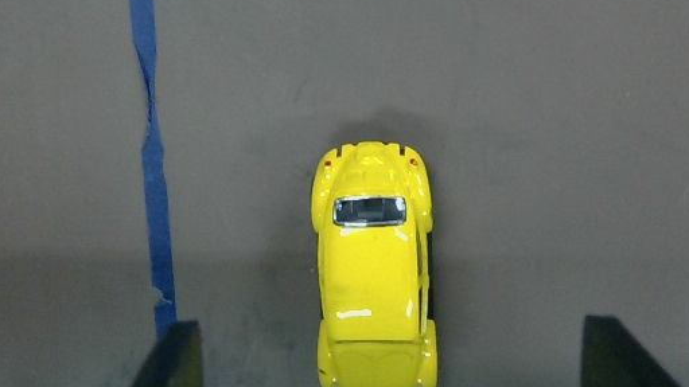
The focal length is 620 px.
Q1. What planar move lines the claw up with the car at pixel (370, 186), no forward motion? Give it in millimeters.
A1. 2 left; 24 up

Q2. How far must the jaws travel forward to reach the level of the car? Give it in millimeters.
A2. 72

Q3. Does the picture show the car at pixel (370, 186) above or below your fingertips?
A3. above

